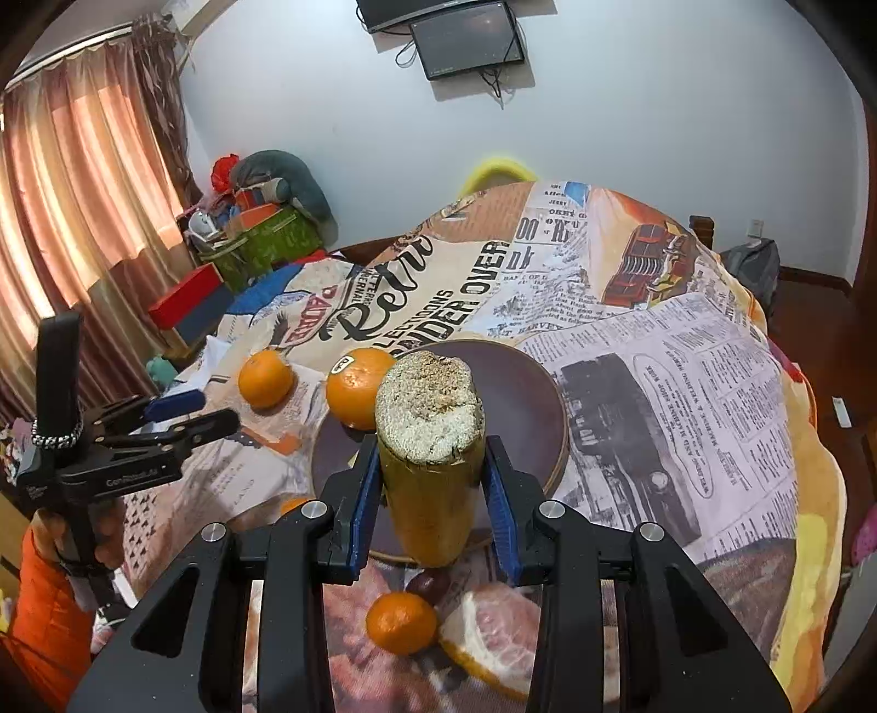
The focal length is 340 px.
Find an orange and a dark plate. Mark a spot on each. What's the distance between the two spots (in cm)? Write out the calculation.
Orange: pixel (354, 377), depth: about 25.0 cm
Dark plate: pixel (519, 394), depth: about 24.8 cm
Difference across the image: about 12.4 cm
Depth difference = 25.0 - 24.8 = 0.2 cm
Distance = sqrt(difference across the image^2 + depth difference^2) = sqrt(12.4^2 + 0.2^2) = 12.4 cm
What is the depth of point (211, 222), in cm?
149.1
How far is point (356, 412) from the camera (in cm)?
25.1
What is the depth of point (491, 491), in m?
0.093
